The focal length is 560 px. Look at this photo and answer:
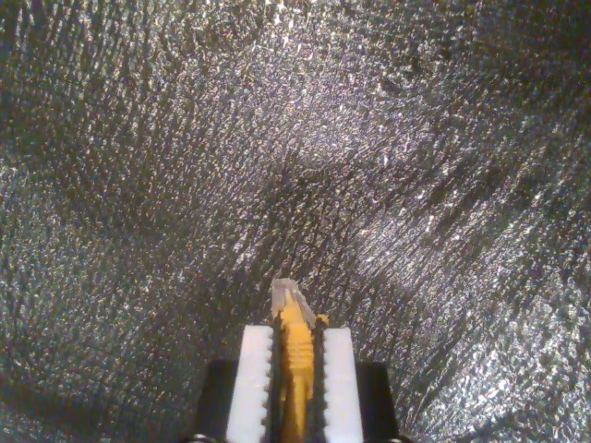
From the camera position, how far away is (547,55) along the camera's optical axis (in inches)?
12.75

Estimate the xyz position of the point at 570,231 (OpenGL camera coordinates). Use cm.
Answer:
(15.0, -0.7, -31.7)

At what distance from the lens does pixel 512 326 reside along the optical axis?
1.050 ft

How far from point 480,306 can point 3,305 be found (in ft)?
0.953

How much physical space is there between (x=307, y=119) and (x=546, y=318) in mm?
178

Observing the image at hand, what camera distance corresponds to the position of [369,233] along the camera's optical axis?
0.329 meters

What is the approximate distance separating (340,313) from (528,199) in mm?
125

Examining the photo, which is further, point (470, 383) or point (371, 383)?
point (470, 383)

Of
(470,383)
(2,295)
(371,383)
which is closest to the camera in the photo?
(371,383)

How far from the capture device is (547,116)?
0.322 m

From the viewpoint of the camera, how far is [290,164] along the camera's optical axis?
33.6cm

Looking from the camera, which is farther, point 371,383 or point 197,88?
point 197,88

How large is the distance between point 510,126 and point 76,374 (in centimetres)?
29.6

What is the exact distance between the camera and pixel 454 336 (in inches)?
12.72

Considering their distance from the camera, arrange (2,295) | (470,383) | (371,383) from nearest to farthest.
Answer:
1. (371,383)
2. (470,383)
3. (2,295)

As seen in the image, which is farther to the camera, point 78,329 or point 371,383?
point 78,329

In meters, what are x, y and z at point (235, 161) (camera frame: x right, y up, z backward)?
(-0.041, 0.035, -0.340)

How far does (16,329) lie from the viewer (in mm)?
351

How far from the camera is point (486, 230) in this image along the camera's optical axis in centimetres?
32.2

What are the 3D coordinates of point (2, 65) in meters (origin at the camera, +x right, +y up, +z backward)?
(-0.188, 0.097, -0.354)

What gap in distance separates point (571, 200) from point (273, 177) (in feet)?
0.556

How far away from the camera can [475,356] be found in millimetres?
322

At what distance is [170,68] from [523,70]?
20.8 cm
